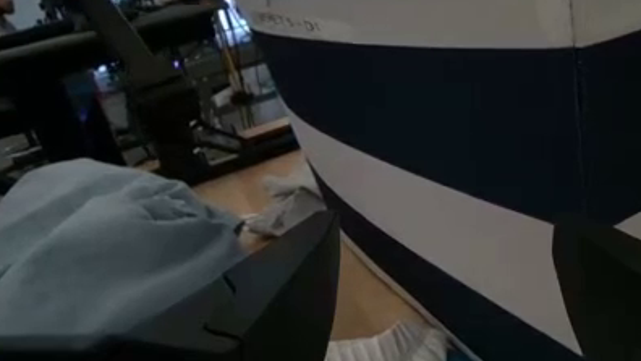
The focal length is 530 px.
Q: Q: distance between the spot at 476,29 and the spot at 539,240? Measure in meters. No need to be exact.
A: The Euclidean distance from the spot at 476,29 to the spot at 539,240 measures 0.08 m.
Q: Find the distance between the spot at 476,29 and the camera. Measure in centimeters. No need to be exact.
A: Measured from the camera, the spot at 476,29 is 16 cm away.
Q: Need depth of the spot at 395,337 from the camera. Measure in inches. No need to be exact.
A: Seen from the camera, the spot at 395,337 lies at a depth of 13 in.
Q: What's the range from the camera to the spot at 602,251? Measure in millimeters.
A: Looking through the camera, the spot at 602,251 is about 79 mm away.
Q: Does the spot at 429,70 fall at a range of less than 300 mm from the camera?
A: yes
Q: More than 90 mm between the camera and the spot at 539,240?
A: yes
